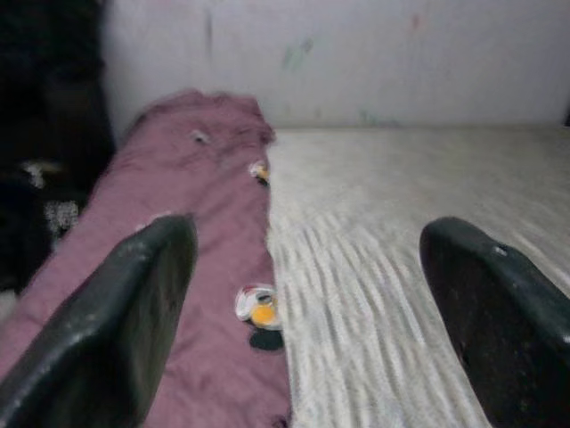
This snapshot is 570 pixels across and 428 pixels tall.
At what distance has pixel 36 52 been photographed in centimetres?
87.0

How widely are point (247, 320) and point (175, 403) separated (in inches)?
6.33

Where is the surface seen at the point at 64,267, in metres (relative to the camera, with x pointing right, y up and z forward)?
(-0.414, -0.101, 0.667)

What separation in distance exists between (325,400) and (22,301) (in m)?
0.524

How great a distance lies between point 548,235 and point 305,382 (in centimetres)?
65.7

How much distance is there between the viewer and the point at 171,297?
84 mm

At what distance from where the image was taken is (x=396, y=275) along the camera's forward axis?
0.677 metres

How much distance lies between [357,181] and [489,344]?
0.961 metres

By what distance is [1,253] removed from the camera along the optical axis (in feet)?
3.661

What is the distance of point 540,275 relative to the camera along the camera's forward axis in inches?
2.63

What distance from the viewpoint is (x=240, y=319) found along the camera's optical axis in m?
0.554

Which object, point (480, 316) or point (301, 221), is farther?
point (301, 221)

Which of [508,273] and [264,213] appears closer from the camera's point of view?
[508,273]

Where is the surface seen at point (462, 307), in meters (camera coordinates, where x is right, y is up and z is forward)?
(0.039, -0.021, 0.081)

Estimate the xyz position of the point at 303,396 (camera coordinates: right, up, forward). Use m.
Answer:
(0.021, -0.240, 0.472)

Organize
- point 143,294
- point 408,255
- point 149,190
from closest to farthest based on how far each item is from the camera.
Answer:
point 143,294
point 408,255
point 149,190

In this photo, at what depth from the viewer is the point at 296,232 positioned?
79.2cm

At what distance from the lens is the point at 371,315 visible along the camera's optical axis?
0.592m

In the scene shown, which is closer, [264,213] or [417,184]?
[264,213]

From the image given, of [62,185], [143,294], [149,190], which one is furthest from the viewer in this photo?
[62,185]

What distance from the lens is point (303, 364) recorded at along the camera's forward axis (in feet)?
1.685

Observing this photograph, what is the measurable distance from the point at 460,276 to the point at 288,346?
49.5 centimetres

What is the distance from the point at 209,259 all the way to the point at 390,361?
0.355 metres
